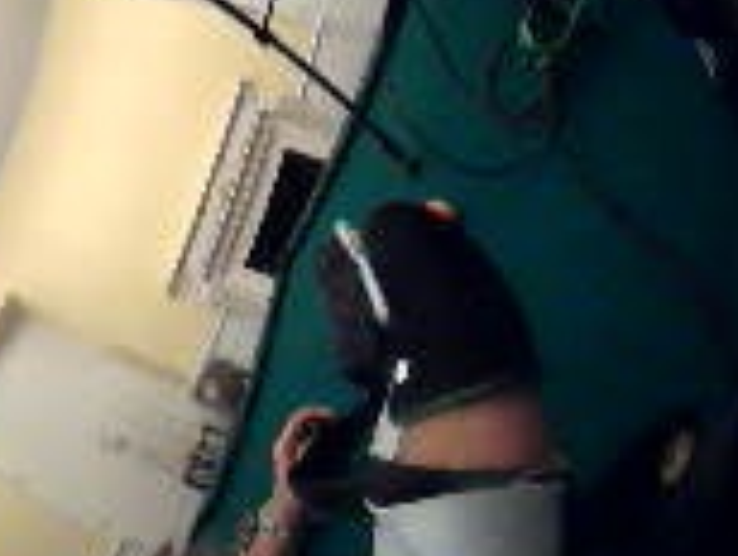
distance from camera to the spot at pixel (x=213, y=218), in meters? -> About 3.067 meters from the camera.
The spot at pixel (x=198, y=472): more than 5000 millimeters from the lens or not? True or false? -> False
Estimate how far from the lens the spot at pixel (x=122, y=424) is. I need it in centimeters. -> It's roughly 256.7 centimeters from the lens.
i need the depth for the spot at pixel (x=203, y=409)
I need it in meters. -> I'd estimate 3.108 meters.
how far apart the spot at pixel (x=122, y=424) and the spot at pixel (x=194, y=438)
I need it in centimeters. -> They're about 62.2 centimeters apart.
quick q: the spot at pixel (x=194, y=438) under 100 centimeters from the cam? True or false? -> False
